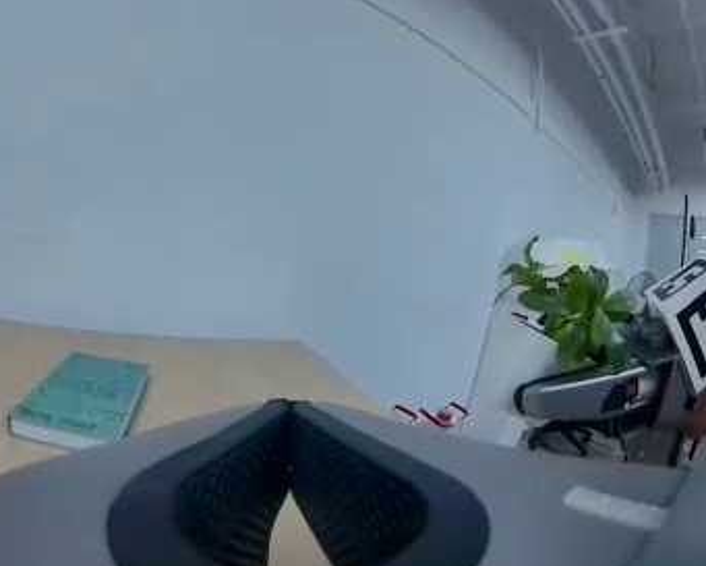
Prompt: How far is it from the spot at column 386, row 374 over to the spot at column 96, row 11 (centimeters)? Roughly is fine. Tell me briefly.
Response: About 167 centimeters apart.

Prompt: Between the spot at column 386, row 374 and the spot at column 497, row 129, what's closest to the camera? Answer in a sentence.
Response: I'd say the spot at column 386, row 374.

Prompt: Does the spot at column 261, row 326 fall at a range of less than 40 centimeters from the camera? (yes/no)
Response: No

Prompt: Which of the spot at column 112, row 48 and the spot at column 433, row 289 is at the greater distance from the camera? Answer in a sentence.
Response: The spot at column 433, row 289 sits farther back.

